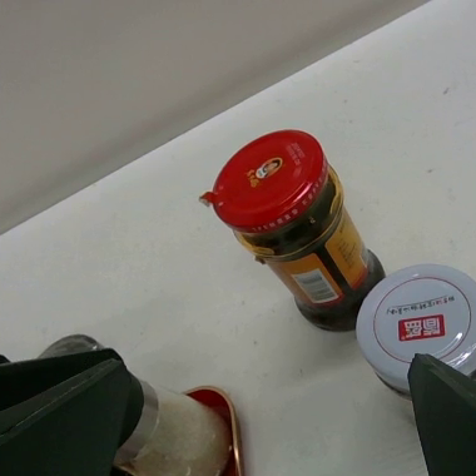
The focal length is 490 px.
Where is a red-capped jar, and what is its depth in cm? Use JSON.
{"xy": [277, 194], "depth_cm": 24.8}
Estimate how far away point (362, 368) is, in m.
0.332
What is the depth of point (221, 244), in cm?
45.2
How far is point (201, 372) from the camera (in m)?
0.389
